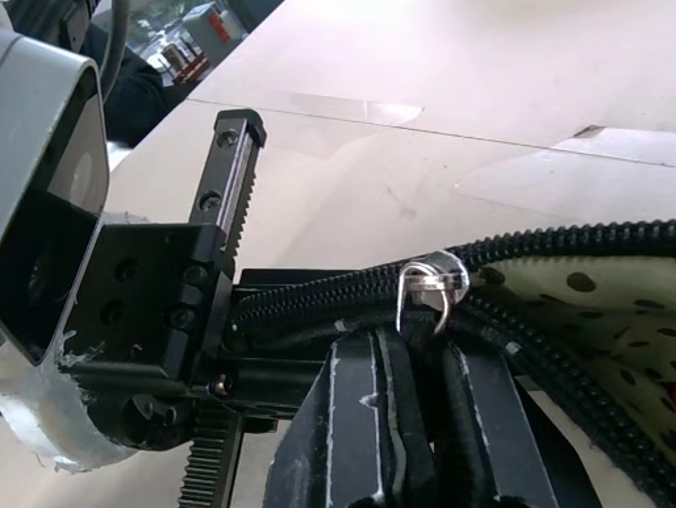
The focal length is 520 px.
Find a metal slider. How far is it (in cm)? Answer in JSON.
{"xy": [434, 278], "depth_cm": 8.2}
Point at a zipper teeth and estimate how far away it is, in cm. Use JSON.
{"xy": [589, 406], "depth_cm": 7.3}
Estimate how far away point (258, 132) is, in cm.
14.9
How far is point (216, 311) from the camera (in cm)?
11.4
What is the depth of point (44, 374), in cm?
10.1
